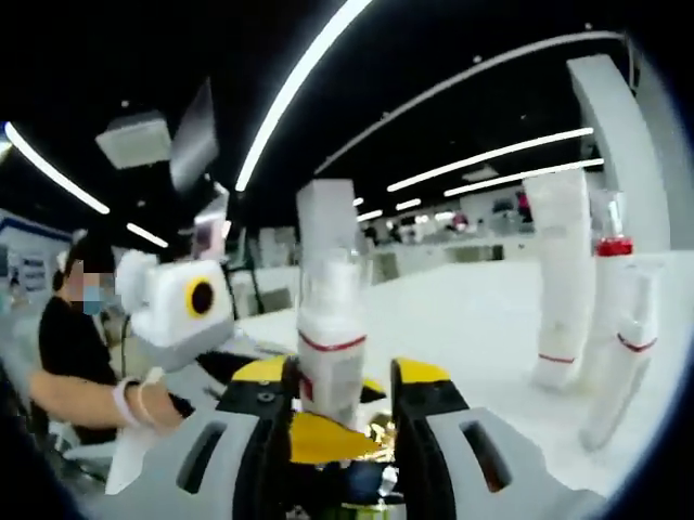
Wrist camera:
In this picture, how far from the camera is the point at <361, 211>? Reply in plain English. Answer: Estimated at 496.8 cm.
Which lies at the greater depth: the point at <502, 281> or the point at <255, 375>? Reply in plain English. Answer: Farther: the point at <502, 281>
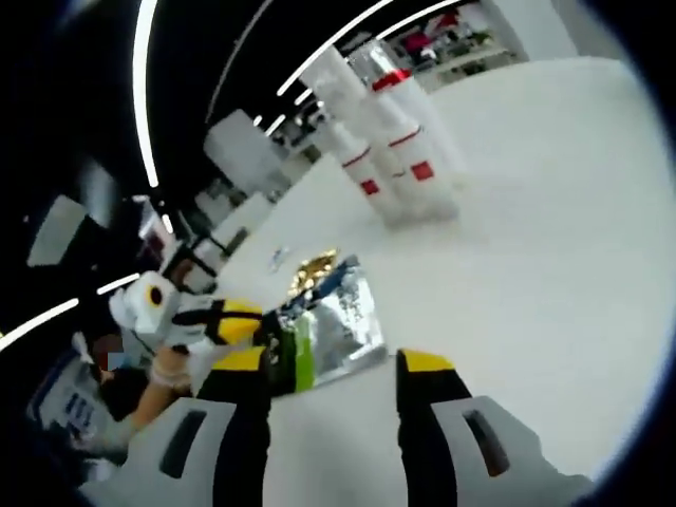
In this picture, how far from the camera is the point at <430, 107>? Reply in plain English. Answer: Estimated at 15.7 cm.
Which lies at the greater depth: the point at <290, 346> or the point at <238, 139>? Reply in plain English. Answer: Farther: the point at <238, 139>
